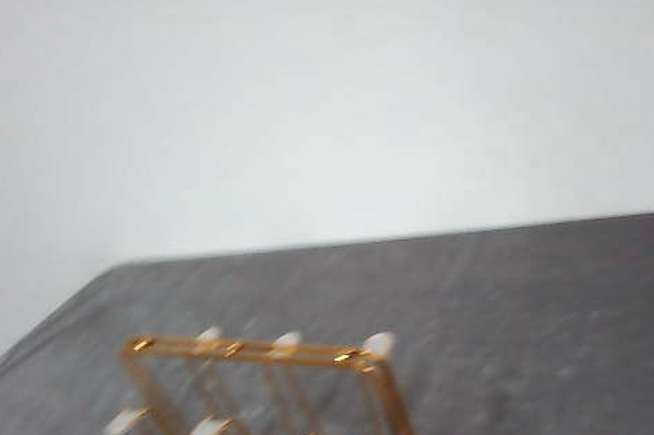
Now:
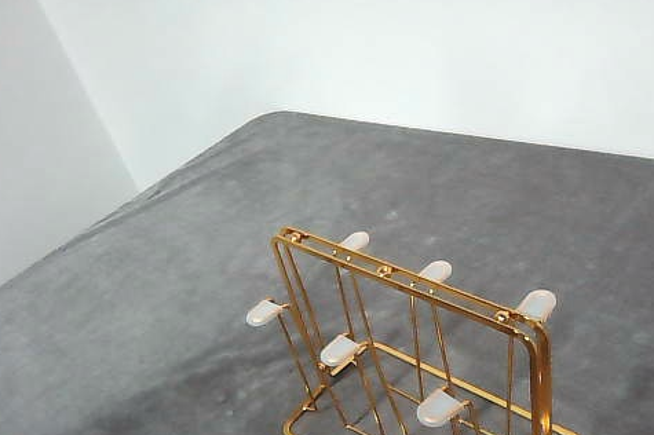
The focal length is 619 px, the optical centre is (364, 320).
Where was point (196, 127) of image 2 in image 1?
[41, 296]
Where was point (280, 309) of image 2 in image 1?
[141, 415]
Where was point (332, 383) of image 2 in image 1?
out of view
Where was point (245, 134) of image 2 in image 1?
[93, 288]
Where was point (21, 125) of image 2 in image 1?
out of view
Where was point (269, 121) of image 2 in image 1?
[114, 274]
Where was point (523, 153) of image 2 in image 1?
[357, 249]
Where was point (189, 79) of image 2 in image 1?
[26, 250]
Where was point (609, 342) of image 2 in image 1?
[463, 381]
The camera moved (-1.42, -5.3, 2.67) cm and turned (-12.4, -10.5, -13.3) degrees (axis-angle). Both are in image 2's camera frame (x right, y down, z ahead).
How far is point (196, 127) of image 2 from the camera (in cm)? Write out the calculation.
In image 1: (41, 296)
Lens distortion: small
Without the rotation = (41, 296) rotated by (12.4, 10.5, 13.3) degrees = (192, 106)
Shift in y = 106 - 127 = -21 px
Pixels from centre = 106 - 320 = -214 px
Depth = (focal length · move down - pixels from centre · move ahead) / shift = (619 · (-5.3) - (-214) · 2.67) / (-21) = (-3280.7 - (-571.38)) / (-21) = -2709.32 / (-21) = 129.0 cm
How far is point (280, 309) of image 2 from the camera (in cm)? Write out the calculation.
In image 1: (141, 415)
Lens distortion: small
Without the rotation = (141, 415) rotated by (12.4, 10.5, 13.3) degrees = (262, 241)
Shift in y = 241 - 309 = -68 px
Pixels from centre = 241 - 320 = -79 px
Depth = (focal length · move down - pixels from centre · move ahead) / shift = (619 · (-5.3) - (-79) · 2.67) / (-68) = (-3280.7 - (-210.93)) / (-68) = -3069.77 / (-68) = 45.1 cm
